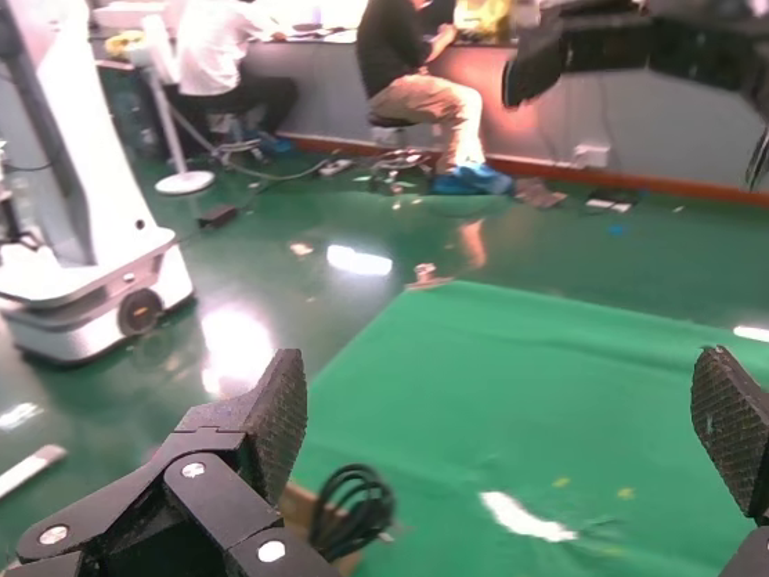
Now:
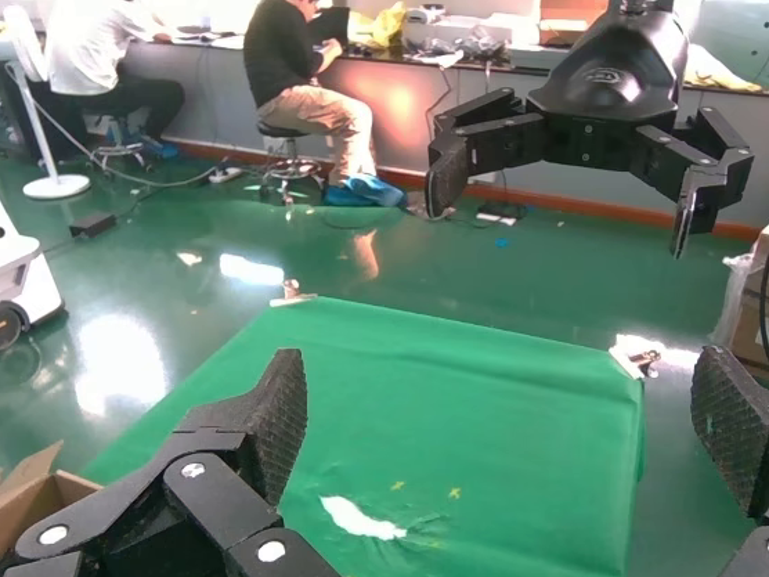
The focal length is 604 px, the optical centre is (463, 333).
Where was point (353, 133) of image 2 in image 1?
[461, 121]
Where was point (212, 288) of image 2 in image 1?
[321, 278]
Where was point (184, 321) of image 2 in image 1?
[300, 309]
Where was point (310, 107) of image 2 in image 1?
[419, 96]
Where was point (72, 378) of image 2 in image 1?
[199, 362]
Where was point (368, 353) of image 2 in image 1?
[513, 339]
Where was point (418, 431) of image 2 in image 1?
[576, 423]
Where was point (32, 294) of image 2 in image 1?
[167, 282]
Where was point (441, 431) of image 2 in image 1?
[602, 424]
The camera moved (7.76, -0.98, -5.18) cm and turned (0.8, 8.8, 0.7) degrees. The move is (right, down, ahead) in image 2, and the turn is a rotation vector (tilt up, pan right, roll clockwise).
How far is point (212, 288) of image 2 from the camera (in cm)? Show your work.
In image 1: (321, 278)
Lens distortion: small
Without the rotation = (321, 278) rotated by (-0.8, -8.8, -0.7) degrees = (218, 286)
Shift in x = 218 - 212 = 6 px, too small to triangulate
Depth by eye: about 262.1 cm
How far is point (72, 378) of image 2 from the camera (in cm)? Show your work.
In image 1: (199, 362)
Lens distortion: small
Without the rotation = (199, 362) rotated by (-0.8, -8.8, -0.7) degrees = (80, 377)
Shift in x = 80 - 72 = 8 px, too small to triangulate
Depth by eye: about 205.8 cm
